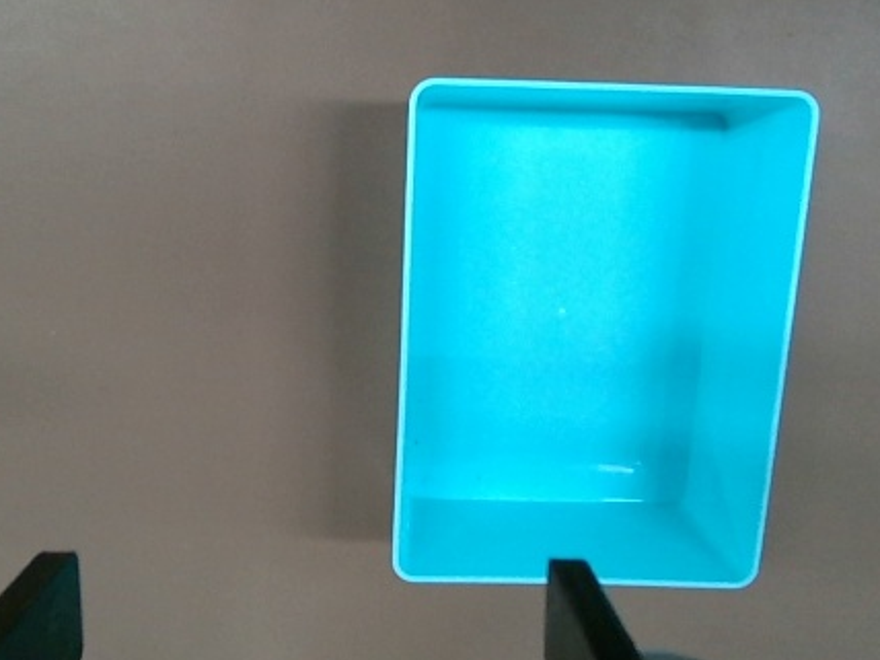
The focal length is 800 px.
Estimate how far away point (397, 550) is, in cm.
48.2
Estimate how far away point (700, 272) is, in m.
0.578
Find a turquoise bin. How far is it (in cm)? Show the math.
Position in the image: (603, 233)
Edge pixels: (403, 328), (787, 342)
Apparent size = √((787 - 403)² + (342 - 328)²) = 384 px
Actual size ≈ 25.2 cm
Distance = focal length · actual size / apparent size = 800 · 25.2 / 384 = 52.5 cm
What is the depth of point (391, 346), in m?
0.586
